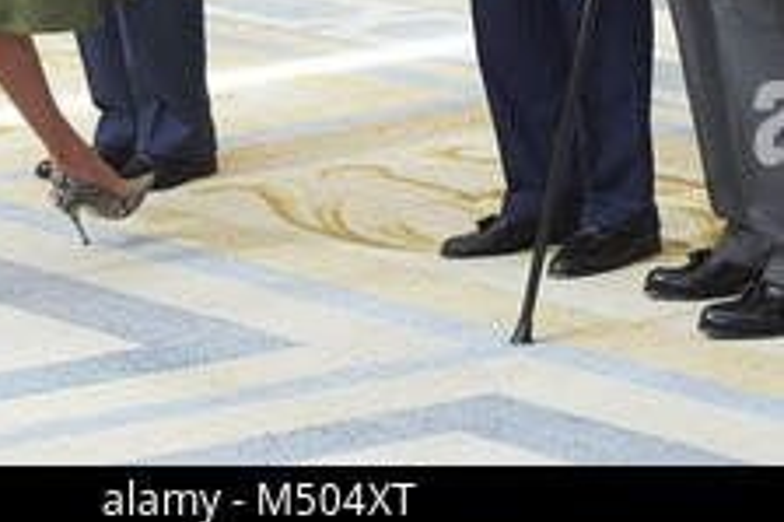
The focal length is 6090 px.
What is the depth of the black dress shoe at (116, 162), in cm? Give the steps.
Edges: (34, 169), (150, 166)
Real span across the line of sight: about 21.8 cm
Span in the image = sqrt((150 - 34)^2 + (169 - 166)^2) = 116 px
Distance from the camera = focal length * real span / span in the image = 6090 * 21.8 / 116 = 1144.5 cm
